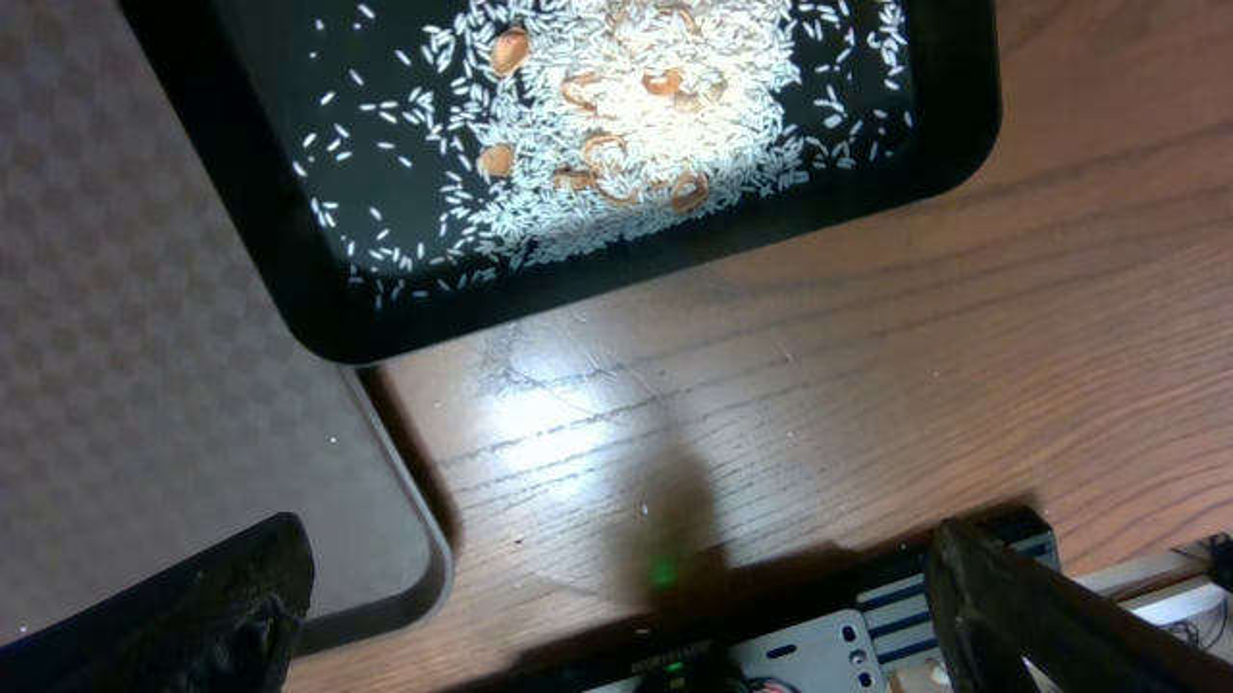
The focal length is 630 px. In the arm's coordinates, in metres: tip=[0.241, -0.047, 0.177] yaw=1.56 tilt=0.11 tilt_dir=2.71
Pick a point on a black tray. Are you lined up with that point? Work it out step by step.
Black tray: at (357, 335)
Going straight down, the gripper lands at: (594, 299)
Error right in the picture ≈ -0.100 m
Error up in the picture ≈ -0.019 m
Picture right, in the arm's axes = (cos(yaw), sin(yaw)) = (cos(1.56), sin(1.56)) = (0.011, 1.000)
Picture up, in the arm's axes = (-sin(yaw), cos(yaw)) = (-1.000, 0.011)
Move = error right · picture right + error up · picture up = -0.100 · (0.011, 1.000) + (-0.019) · (-1.000, 0.011) = (0.018, -0.100) m
New position = tip + move = (0.241, -0.047) + (0.018, -0.100) = (0.259, -0.147) m
Length of the move = √(0.018² + (-0.100)²) = 0.102 m
Lined up (within 0.02 m)? 0.102 ≥ 0.02, so no
